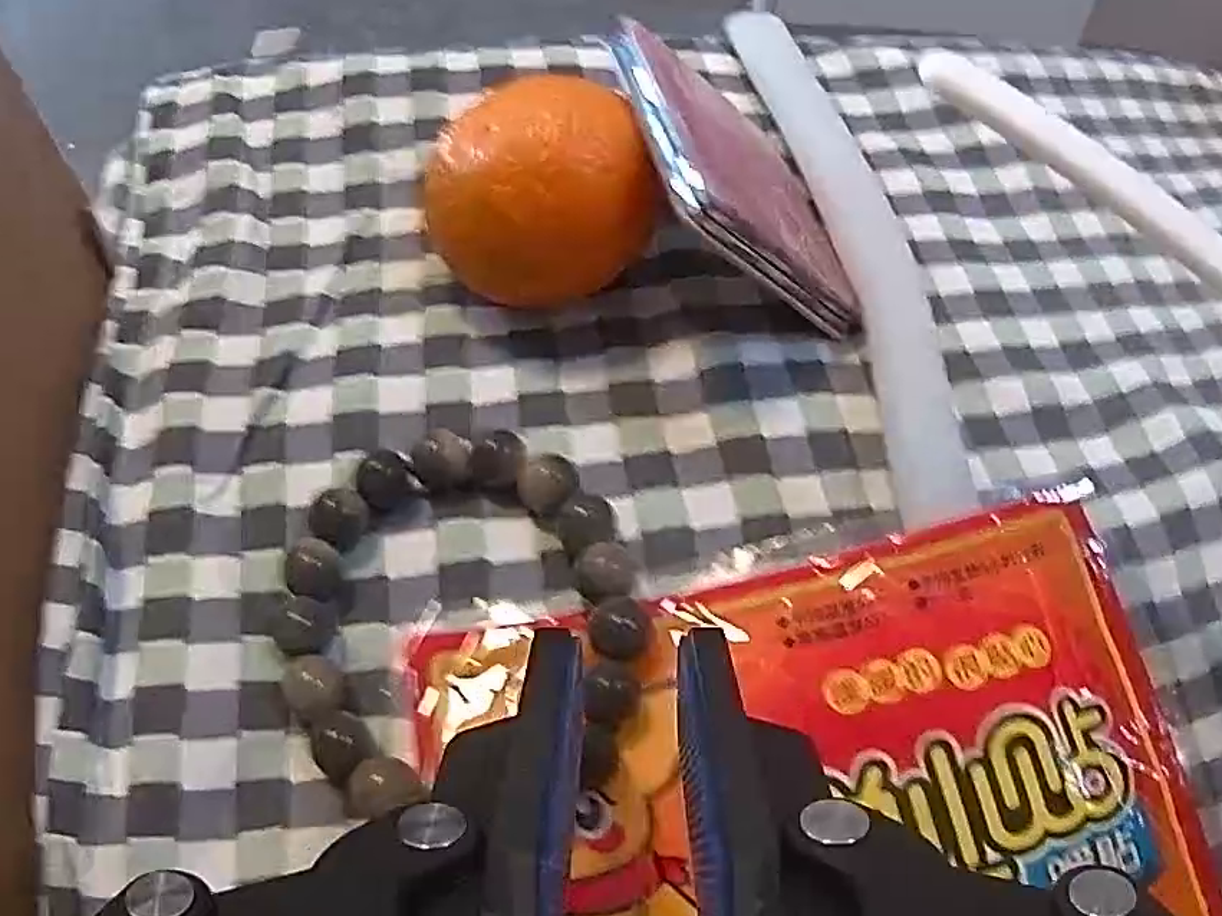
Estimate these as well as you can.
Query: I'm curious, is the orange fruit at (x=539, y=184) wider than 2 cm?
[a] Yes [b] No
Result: a
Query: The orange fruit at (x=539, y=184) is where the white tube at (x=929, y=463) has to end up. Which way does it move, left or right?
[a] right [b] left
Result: b
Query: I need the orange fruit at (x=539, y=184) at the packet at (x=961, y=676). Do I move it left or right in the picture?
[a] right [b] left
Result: a
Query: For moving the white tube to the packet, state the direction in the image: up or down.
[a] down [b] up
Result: a
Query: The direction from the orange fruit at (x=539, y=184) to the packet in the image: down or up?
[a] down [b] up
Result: a
